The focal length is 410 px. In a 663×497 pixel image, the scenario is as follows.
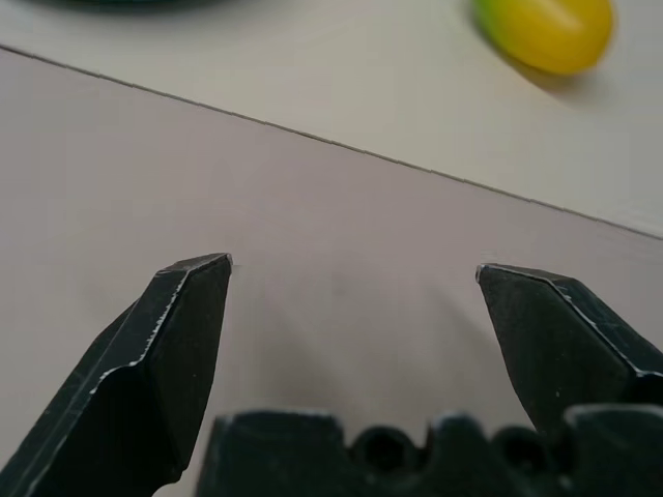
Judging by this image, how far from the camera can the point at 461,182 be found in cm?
19.6

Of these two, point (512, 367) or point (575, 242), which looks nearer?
point (512, 367)

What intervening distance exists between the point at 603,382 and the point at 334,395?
0.075m

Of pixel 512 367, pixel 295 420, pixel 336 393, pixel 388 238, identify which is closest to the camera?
pixel 295 420

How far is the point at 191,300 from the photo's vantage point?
0.236ft

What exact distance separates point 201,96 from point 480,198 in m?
0.142

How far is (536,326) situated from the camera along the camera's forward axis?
77 millimetres

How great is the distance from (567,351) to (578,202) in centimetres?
16.4

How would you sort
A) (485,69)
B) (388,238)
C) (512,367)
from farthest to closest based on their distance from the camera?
(485,69) → (388,238) → (512,367)

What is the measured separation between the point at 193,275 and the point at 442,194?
0.141m

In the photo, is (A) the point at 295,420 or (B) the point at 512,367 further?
(B) the point at 512,367

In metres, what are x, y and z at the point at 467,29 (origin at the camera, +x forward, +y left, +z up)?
(0.274, -0.096, 0.147)

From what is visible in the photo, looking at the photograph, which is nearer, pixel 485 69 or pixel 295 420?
pixel 295 420

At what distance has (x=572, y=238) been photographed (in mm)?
188

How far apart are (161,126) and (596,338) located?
0.180 meters

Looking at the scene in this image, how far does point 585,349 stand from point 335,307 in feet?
0.277

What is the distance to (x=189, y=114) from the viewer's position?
7.45 inches

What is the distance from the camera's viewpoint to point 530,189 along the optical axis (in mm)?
202

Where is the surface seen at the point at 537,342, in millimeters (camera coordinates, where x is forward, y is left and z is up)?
(77, -40, -18)

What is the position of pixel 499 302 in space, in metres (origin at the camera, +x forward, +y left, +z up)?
(0.092, -0.039, -0.013)

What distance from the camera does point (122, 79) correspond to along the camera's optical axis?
195 mm

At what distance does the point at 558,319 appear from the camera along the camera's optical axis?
0.071 meters

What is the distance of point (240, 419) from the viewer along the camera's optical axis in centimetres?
5.1
